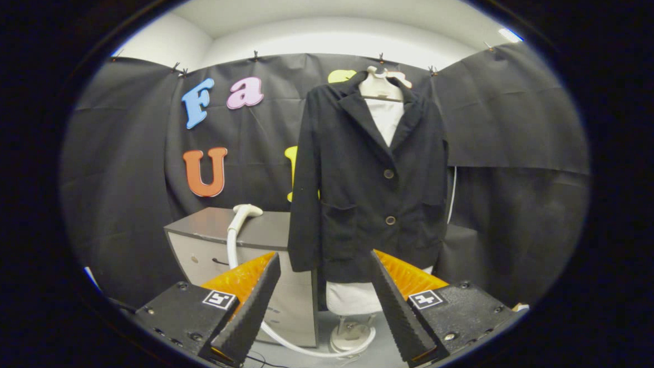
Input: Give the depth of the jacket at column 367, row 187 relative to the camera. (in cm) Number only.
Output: 39.6
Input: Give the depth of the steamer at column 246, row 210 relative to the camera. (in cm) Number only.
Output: 57.3
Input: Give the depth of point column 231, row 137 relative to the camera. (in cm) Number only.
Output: 79.2
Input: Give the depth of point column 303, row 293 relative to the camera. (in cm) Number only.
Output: 45.4
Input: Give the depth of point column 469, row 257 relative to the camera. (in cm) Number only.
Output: 71.2
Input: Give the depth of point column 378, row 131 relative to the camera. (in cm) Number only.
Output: 37.9
